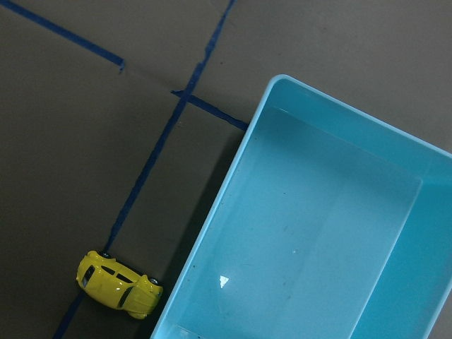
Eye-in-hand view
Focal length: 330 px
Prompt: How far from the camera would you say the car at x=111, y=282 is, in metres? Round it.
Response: Its depth is about 0.38 m.

